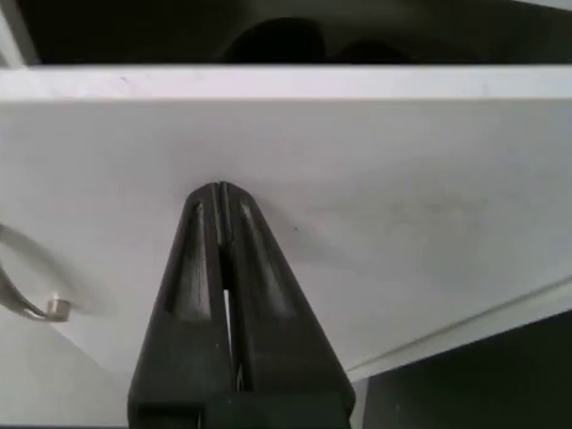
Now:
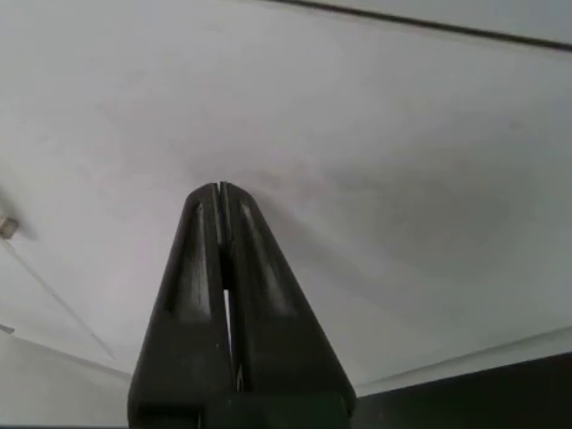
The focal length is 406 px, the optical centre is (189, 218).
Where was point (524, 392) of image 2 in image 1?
[550, 350]
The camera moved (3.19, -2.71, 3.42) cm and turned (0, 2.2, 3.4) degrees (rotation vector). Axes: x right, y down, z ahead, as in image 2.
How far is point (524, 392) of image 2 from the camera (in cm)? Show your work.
Match in image 1: (550, 350)
Lens distortion: small
Without the rotation = (550, 350) rotated by (0, -2.2, -3.4) degrees = (530, 325)
Parallax in y = 325 - 392 = -67 px
Pixels from centre = 325 - 218 = 107 px
Depth = (focal length · move down - pixels from centre · move ahead) / parallax = (406 · (-2.71) - 107 · 3.42) / (-67) = (-1100.26 - 365.94) / (-67) = -1466.2 / (-67) = 21.9 cm
